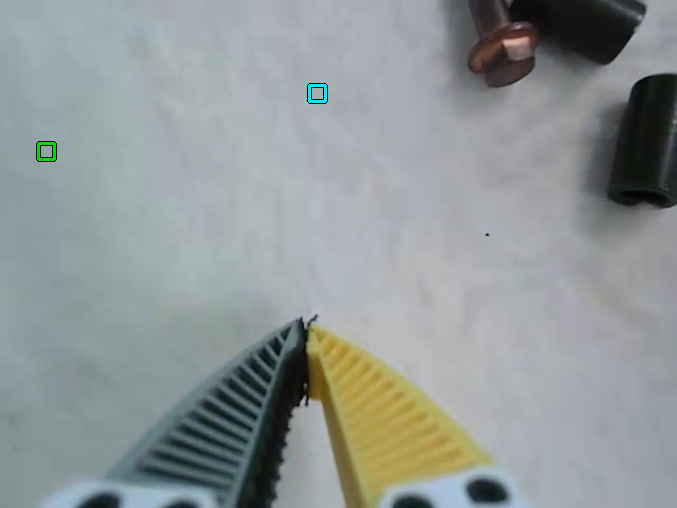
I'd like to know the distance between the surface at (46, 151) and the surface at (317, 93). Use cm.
8.8cm.
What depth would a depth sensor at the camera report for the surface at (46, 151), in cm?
15.1cm.
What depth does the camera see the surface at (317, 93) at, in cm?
15.1cm.
